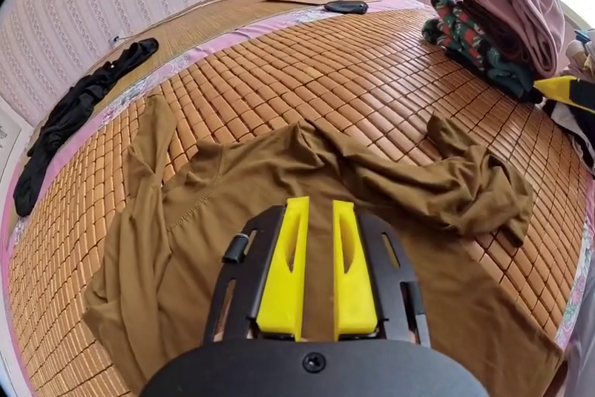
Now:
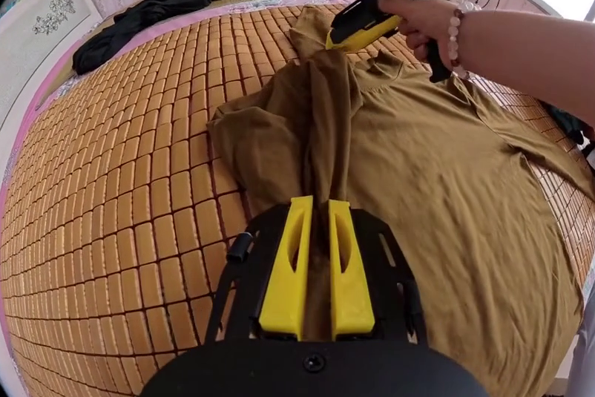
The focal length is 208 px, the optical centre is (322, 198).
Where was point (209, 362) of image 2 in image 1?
on the gripper
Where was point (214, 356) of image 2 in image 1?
on the gripper
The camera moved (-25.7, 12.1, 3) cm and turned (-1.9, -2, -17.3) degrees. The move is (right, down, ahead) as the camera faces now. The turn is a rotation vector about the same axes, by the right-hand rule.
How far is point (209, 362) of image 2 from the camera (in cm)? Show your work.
Same point in image 1: it moves with the camera, so can't triangulate
Depth: about 4.2 cm
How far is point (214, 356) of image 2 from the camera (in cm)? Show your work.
Same point in image 1: it moves with the camera, so can't triangulate
Depth: about 4.4 cm
